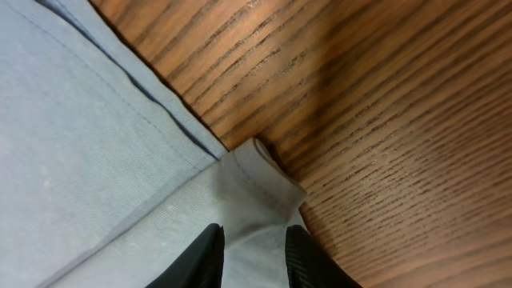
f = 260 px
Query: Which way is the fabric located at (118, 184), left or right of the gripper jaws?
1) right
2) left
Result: 2
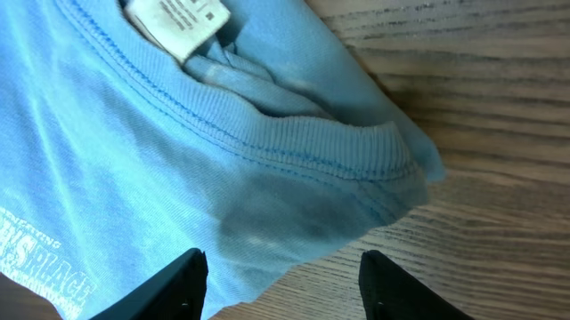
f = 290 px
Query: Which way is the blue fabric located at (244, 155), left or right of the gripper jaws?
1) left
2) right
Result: 1
